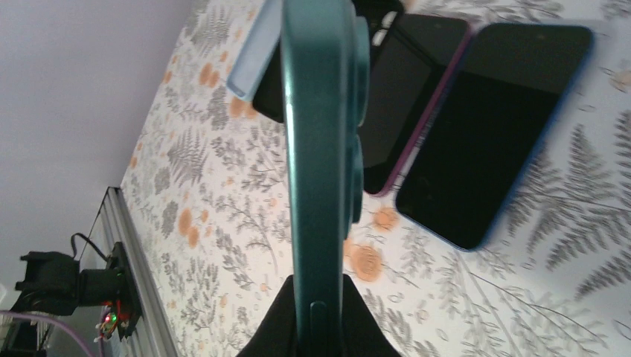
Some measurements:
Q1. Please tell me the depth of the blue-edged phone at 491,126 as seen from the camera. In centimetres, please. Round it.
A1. 20 centimetres.

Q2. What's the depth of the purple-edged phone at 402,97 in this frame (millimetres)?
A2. 254 millimetres.

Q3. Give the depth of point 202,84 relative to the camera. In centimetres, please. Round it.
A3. 54 centimetres.

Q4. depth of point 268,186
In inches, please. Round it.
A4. 14 inches.

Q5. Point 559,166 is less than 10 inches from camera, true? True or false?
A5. True.

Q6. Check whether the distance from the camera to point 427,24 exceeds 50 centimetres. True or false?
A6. False.

